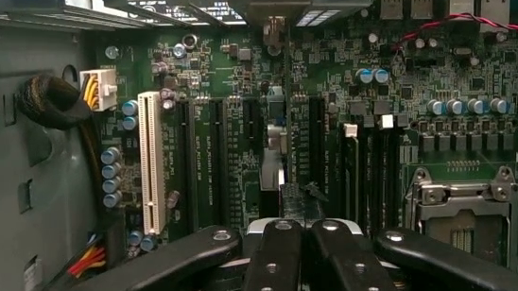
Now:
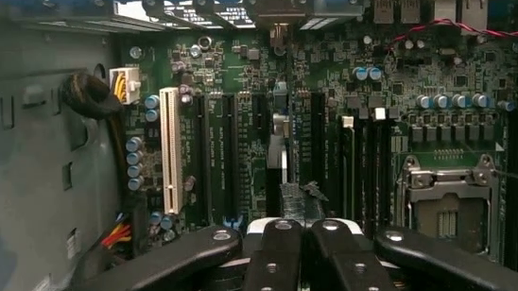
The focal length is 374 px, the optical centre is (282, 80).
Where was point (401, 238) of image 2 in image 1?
on the gripper
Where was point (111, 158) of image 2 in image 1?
[84, 171]
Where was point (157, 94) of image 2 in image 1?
[135, 100]
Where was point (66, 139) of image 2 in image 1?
[24, 153]
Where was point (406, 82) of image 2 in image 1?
[417, 85]
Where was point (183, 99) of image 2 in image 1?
[165, 105]
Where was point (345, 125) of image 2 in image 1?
[348, 134]
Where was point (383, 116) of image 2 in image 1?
[390, 124]
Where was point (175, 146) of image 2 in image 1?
[156, 158]
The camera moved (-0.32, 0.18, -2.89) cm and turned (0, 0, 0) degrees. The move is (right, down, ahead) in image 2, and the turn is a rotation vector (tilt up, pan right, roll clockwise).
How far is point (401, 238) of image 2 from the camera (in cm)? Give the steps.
Same point in image 1: it moves with the camera, so can't triangulate
Estimated depth ≈ 10.0 cm
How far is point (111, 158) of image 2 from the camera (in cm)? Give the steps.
Same point in image 1: (84, 171)
Lens distortion: small
With the camera's turn undone = (84, 171) rotated by (0, 0, 0) degrees = (84, 171)
Parallax in x = 84 - 111 = -27 px
Pixels from centre = 84 - 282 = -198 px
Depth = (focal length * move right - pixels from centre * move ahead) / parallax = (374 * (-0.32) - (-198) * (-2.89)) / (-27) = (-119.68 - 572.22) / (-27) = -691.9 / (-27) = 25.6 cm
